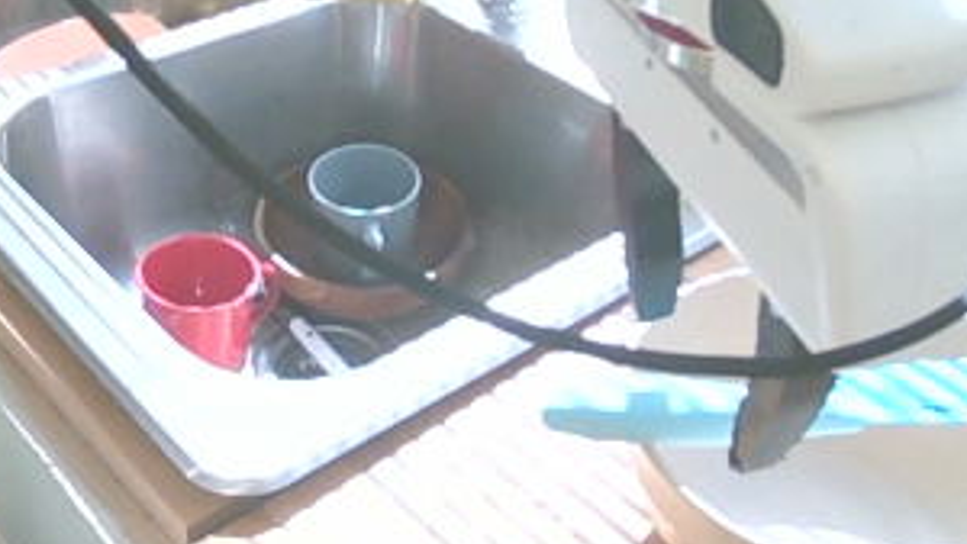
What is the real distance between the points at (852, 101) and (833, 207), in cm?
2.6
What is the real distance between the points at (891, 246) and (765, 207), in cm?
4.5
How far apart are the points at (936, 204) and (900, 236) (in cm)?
1.1
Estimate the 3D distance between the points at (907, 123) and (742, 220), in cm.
6.9
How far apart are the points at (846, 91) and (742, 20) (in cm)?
3.1
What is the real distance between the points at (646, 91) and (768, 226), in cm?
8.3
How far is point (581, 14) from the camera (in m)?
0.466
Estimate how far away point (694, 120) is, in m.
0.386
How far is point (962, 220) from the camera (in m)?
0.312
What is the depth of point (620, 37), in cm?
43.3
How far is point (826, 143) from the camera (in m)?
0.303
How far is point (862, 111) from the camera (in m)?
0.306
